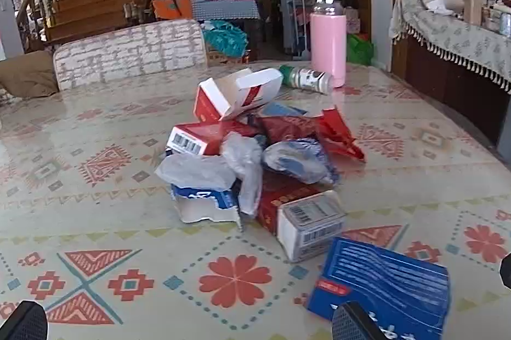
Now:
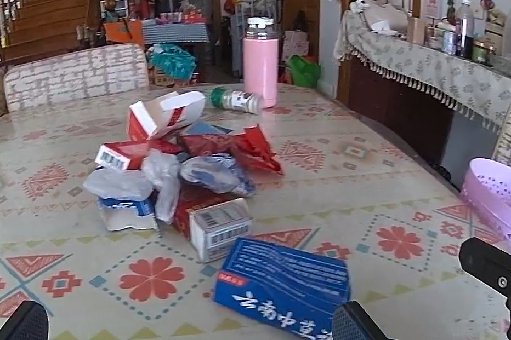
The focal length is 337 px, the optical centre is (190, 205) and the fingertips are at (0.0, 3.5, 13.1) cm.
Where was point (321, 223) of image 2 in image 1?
[409, 219]
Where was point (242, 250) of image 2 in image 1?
[342, 253]
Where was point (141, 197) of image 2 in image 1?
[223, 188]
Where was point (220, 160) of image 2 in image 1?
[306, 146]
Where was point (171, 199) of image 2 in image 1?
[255, 189]
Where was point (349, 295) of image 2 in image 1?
[448, 305]
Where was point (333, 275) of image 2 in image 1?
[433, 283]
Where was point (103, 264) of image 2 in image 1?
[178, 262]
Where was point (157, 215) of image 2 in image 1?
[241, 207]
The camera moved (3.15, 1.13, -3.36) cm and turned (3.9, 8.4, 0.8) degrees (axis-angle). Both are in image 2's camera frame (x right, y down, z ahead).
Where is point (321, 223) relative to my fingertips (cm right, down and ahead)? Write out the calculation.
In image 1: (409, 219)
Lens distortion: too large to triangulate
Depth ≈ 33.2 cm
Right of the camera ≈ 13.6 cm
Down from the camera ≈ 1.9 cm
Offset = (right, down, depth) - fingertips = (13.6, 1.9, 33.2) - (0.0, 3.5, 13.1) = (13.6, -1.6, 20.1) cm
Between the fingers? no
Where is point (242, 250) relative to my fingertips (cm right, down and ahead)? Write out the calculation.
In image 1: (342, 253)
Lens distortion: too large to triangulate
Depth ≈ 25.4 cm
Right of the camera = (x - centre x) · depth / focal length = (242 - 190) · 25.4 / 337 = 3.9 cm
Down from the camera = (y - centre y) · depth / focal length = (250 - 205) · 25.4 / 337 = 3.4 cm
Offset = (right, down, depth) - fingertips = (3.9, 3.4, 25.4) - (0.0, 3.5, 13.1) = (3.9, -0.1, 12.3) cm
Between the fingers? no
